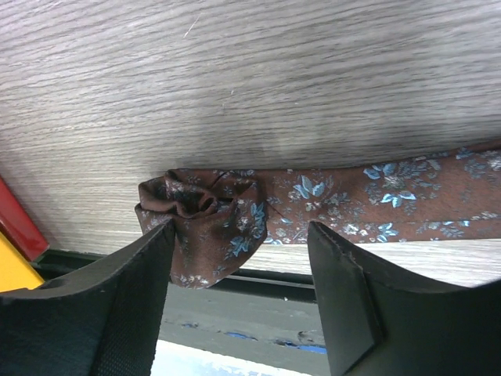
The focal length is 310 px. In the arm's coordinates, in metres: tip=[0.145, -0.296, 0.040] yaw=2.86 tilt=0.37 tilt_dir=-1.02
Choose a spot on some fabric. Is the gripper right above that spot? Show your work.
Fabric: pixel (439, 196)
Spot straight below the gripper: (244, 226)
Error right in the picture ≈ 0.080 m
Error up in the picture ≈ 0.027 m
Picture right, in the arm's axes = (cos(yaw), sin(yaw)) = (cos(2.86), sin(2.86)) = (-0.961, 0.278)
Picture up, in the arm's axes = (-sin(yaw), cos(yaw)) = (-0.278, -0.961)
Move = error right × picture right + error up × picture up = 0.080 × (-0.961, 0.278) + 0.027 × (-0.278, -0.961) = (-0.084, -0.004) m
New position = tip + move = (0.145, -0.296) + (-0.084, -0.004) = (0.061, -0.300) m
Distance to move = √((-0.084)² + (-0.004)²) = 0.084 m
Lined up (within 0.02 m)? 0.084 ≥ 0.02, so no
